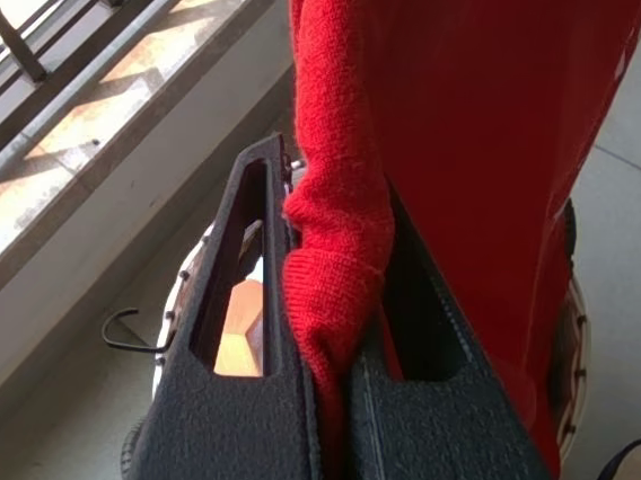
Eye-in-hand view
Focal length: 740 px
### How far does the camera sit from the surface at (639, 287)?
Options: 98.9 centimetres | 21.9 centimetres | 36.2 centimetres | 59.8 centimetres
98.9 centimetres

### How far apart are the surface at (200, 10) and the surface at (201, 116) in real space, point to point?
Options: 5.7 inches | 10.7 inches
5.7 inches

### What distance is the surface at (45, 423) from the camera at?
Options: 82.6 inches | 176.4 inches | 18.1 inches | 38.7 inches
38.7 inches

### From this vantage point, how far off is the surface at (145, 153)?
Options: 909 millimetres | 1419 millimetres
909 millimetres

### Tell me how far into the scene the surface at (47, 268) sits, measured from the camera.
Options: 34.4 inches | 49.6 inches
34.4 inches

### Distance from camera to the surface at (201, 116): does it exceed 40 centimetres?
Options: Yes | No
Yes

